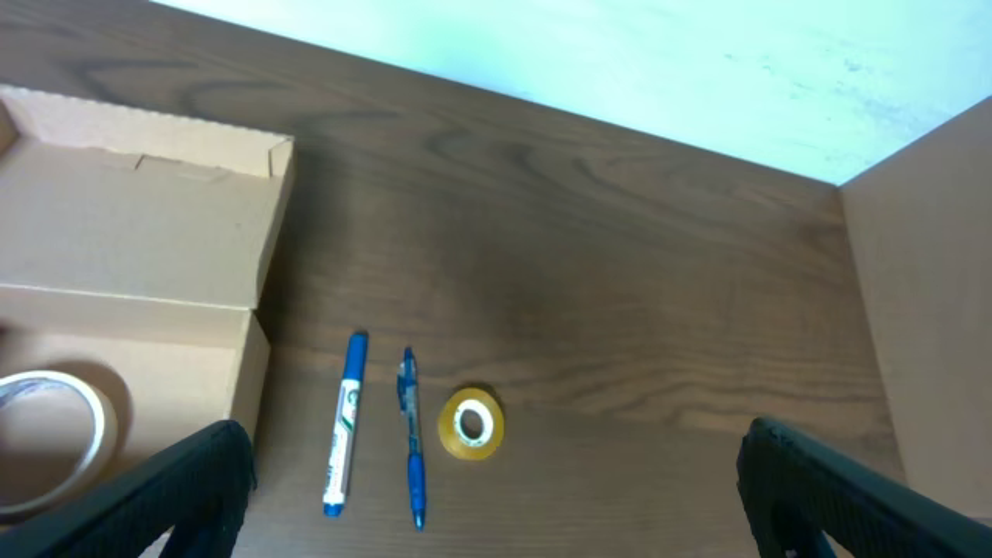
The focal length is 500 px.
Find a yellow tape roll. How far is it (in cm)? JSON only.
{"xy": [467, 447], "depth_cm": 41.3}
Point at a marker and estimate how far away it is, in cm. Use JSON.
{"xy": [346, 417], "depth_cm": 39.9}
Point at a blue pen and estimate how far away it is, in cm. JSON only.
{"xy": [408, 369], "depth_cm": 43.7}
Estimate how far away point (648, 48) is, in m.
0.52
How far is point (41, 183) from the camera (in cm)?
34.6
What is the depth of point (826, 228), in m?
0.65
